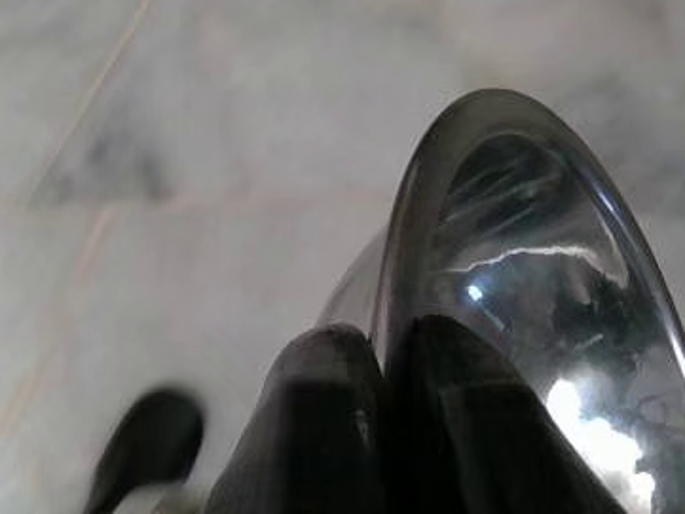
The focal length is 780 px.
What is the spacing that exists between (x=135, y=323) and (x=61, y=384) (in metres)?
0.08

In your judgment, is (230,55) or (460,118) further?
(230,55)

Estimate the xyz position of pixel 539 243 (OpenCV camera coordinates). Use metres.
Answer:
(0.049, -0.003, 0.191)

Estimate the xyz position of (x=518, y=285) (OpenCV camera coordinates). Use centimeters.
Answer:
(4.4, 0.7, 19.1)

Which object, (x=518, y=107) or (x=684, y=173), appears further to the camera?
(x=684, y=173)

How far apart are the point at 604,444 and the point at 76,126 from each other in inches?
21.59

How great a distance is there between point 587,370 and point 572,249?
35mm

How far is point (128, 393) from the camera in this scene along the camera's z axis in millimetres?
627

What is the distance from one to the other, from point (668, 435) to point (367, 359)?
0.16 metres

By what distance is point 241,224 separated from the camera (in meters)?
0.67

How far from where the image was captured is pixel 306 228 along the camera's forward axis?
0.69 meters

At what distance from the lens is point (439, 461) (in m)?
0.07

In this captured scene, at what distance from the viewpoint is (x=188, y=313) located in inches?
25.60

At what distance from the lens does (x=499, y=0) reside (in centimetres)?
81.6

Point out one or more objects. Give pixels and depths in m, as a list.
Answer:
- steel bowl [564, 361]: 0.203 m

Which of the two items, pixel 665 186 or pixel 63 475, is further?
pixel 665 186

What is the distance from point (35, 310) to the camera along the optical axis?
613 mm

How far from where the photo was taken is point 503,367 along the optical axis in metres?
0.08
